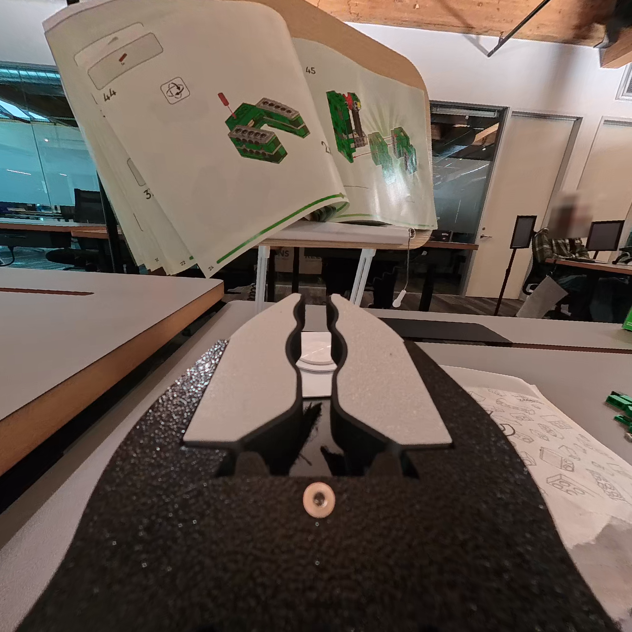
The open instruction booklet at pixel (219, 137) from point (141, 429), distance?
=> 0.195 metres
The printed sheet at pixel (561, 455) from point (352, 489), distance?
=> 0.217 metres
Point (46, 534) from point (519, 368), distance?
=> 0.484 metres
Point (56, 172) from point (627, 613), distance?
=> 5.395 metres
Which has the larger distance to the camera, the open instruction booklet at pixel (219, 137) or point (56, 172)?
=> point (56, 172)
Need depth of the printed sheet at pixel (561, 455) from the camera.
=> 0.182 metres
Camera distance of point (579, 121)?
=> 3.368 metres
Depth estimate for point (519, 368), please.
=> 0.367 metres
